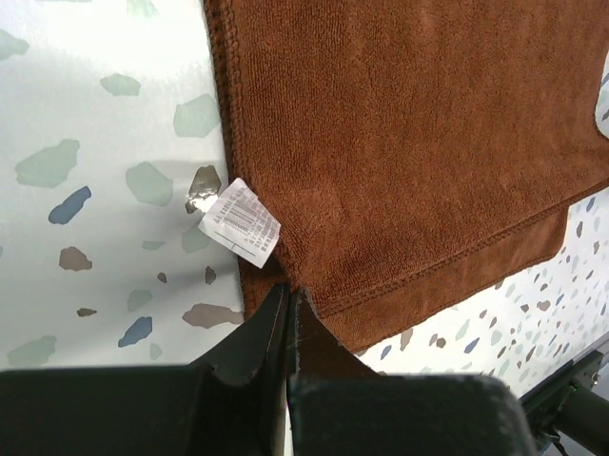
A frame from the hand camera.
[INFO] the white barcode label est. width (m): 0.027
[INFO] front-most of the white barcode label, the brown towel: white barcode label
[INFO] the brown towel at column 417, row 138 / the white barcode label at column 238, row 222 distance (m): 0.116
